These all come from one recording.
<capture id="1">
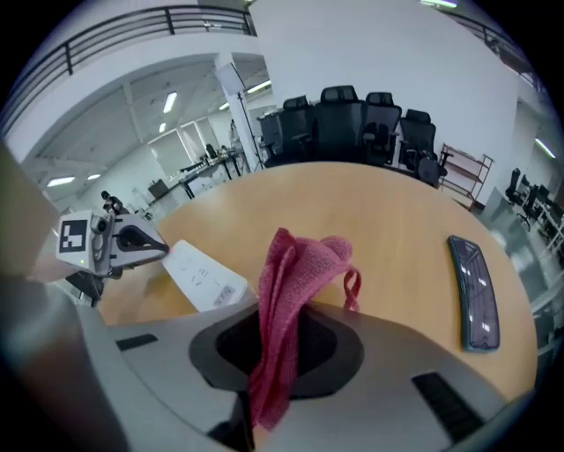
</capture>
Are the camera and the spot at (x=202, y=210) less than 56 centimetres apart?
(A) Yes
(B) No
(A) Yes
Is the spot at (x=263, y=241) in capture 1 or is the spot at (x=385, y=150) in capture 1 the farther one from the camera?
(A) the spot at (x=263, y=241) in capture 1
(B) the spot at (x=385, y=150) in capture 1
(B) the spot at (x=385, y=150) in capture 1
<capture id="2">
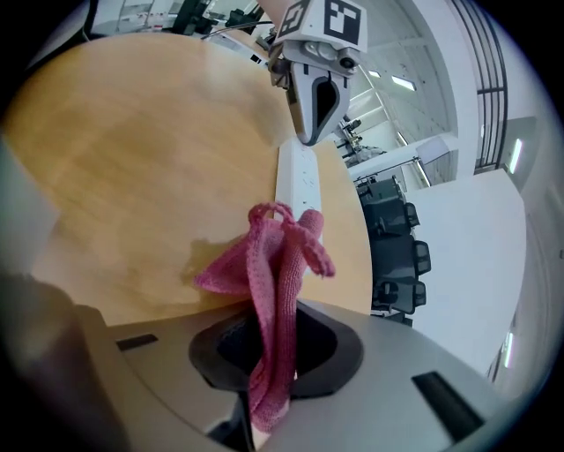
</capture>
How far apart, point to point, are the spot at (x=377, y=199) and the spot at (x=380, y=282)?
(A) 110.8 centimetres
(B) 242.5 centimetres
(A) 110.8 centimetres
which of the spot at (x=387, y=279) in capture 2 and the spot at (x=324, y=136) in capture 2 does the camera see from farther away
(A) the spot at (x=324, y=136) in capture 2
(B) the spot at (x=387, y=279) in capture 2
(B) the spot at (x=387, y=279) in capture 2
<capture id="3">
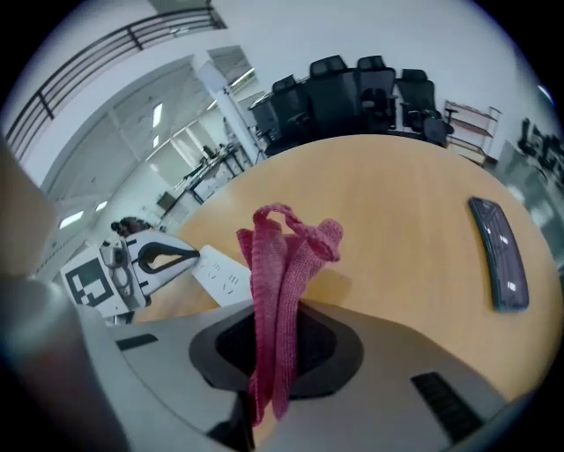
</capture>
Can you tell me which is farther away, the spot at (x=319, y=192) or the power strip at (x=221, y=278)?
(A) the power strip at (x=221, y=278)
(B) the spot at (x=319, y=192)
(B) the spot at (x=319, y=192)
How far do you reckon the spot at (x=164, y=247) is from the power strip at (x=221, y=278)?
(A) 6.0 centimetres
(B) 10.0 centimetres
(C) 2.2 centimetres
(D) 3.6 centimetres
(B) 10.0 centimetres
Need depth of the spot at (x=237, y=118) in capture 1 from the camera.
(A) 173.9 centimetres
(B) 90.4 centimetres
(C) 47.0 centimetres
(A) 173.9 centimetres
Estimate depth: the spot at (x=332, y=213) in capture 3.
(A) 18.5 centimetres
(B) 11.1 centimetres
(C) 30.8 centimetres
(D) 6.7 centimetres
(A) 18.5 centimetres
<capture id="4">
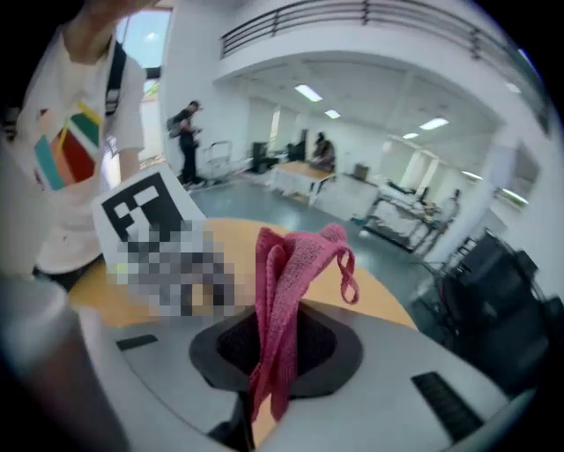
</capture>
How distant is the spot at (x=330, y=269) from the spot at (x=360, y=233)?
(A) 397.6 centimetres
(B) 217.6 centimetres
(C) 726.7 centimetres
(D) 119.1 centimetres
(B) 217.6 centimetres
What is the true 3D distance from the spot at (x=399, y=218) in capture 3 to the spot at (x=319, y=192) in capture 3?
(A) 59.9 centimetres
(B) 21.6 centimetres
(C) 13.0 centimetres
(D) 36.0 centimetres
(C) 13.0 centimetres
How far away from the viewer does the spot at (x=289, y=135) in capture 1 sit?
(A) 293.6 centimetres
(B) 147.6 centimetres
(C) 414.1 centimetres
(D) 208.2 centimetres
(B) 147.6 centimetres
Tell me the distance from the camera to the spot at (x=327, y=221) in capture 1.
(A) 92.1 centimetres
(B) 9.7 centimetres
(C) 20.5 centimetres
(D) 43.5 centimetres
(C) 20.5 centimetres
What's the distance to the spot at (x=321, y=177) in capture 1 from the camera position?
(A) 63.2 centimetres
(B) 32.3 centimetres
(B) 32.3 centimetres
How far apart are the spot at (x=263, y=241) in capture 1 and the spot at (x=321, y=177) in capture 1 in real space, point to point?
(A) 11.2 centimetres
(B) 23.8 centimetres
(B) 23.8 centimetres
